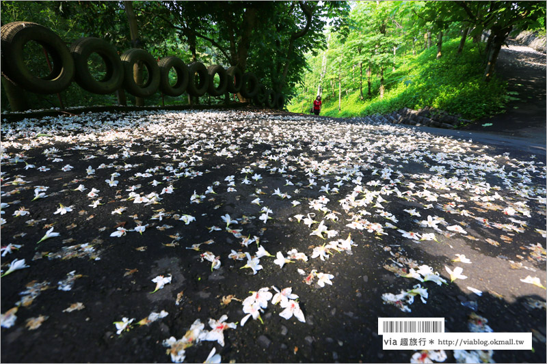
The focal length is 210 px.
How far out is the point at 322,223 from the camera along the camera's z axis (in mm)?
2451

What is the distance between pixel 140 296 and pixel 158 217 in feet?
3.62

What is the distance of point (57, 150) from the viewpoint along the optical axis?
452 centimetres

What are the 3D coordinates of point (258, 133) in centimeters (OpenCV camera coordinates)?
(-55, -183, 801)

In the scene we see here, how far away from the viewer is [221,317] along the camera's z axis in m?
1.41

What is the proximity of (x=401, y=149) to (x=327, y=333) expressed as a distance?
21.1 ft

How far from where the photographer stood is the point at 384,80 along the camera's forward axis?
29312 millimetres

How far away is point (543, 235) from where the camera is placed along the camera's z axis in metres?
2.51

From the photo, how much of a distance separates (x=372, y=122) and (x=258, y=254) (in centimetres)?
1599

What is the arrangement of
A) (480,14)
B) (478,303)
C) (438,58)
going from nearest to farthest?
1. (478,303)
2. (480,14)
3. (438,58)

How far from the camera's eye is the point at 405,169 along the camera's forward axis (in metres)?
4.71

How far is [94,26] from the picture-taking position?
13.0 m

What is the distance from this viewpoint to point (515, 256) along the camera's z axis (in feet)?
7.03

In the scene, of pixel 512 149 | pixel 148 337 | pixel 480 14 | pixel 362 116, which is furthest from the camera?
pixel 362 116

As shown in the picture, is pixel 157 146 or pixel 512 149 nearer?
pixel 157 146

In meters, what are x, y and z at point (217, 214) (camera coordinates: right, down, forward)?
(-0.70, 0.41, 2.64)

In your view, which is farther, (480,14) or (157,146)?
(480,14)

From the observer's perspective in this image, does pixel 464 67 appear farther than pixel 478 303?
Yes

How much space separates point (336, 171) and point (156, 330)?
3.83 metres

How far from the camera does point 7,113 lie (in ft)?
22.2

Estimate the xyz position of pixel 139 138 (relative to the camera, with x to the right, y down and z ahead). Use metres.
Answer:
(-3.76, -1.21, 5.98)

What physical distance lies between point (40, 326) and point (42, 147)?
5277mm

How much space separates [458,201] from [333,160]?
2.47m
